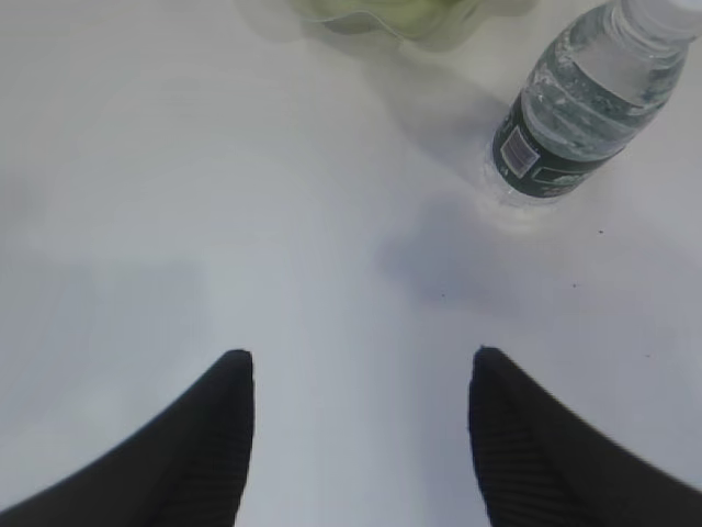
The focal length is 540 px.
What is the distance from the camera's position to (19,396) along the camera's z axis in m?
0.312

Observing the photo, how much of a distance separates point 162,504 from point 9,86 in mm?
384

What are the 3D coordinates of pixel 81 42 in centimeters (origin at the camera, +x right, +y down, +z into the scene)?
(-18.5, -13.9, 37.2)

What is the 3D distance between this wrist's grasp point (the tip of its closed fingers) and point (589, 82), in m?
0.182

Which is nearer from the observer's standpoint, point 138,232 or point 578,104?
point 578,104

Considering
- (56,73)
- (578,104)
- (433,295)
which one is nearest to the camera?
(578,104)

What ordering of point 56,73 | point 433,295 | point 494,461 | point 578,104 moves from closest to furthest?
point 494,461 < point 578,104 < point 433,295 < point 56,73

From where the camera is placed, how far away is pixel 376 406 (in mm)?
316

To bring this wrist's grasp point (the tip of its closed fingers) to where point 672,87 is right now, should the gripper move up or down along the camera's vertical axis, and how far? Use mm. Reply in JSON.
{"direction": "up", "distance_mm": 101}

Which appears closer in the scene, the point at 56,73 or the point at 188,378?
the point at 188,378

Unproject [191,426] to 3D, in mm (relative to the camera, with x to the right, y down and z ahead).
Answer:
(-25, 29, 86)

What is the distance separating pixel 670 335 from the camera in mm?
333

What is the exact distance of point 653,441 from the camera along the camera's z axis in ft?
1.038

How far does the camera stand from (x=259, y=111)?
0.364 meters

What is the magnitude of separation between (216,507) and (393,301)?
24.4 cm

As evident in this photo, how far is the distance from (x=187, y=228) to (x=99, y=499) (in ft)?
0.940

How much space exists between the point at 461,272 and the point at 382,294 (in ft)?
0.170

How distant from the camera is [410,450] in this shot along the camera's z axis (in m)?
0.310

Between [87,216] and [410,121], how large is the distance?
0.218 meters

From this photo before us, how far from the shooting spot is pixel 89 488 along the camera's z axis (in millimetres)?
70

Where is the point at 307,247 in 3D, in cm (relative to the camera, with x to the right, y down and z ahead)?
(-2.8, 0.1, 34.0)

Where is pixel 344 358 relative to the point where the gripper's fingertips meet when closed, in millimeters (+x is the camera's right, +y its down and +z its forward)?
(-6, 36, 202)

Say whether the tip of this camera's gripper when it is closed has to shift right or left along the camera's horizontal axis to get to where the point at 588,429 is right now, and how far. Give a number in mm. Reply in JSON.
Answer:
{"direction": "right", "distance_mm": 35}

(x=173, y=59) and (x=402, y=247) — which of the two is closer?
(x=402, y=247)

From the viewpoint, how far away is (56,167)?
34.9 cm

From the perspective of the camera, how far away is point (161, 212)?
0.343 m

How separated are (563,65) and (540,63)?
2.1 centimetres
